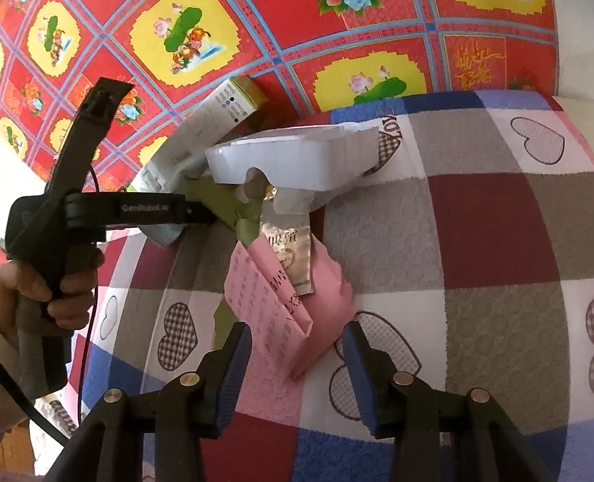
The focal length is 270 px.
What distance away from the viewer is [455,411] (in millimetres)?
58

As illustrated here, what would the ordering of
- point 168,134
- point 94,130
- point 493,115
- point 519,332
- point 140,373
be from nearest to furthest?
point 519,332 < point 94,130 < point 493,115 < point 140,373 < point 168,134

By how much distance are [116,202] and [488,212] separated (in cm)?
21.6

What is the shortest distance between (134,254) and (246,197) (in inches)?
7.31

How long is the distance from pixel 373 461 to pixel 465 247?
120 mm

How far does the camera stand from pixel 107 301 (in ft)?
0.88

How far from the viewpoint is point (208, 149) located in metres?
0.19

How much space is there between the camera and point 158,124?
0.29 metres

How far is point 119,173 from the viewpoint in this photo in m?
0.39

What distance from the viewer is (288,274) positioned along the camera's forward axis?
148mm

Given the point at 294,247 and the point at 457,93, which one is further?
the point at 457,93

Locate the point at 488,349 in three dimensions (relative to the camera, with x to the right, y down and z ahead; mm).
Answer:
(91, 49, 94)

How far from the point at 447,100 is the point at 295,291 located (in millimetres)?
213

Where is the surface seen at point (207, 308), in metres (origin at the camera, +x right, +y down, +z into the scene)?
(-0.067, 0.049, 0.185)

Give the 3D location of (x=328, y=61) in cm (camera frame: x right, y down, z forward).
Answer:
(2.9, -17.1, 20.8)

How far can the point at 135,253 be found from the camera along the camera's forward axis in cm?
28.6

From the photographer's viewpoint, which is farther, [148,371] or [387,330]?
[148,371]

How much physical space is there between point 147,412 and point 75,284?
0.13 meters

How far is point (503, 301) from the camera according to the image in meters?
0.10

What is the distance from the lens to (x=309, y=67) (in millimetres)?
217

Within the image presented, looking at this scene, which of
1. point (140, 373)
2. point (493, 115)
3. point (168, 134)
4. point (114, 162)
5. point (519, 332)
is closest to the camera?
point (519, 332)

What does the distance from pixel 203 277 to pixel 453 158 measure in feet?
0.69

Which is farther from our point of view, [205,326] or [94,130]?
[205,326]
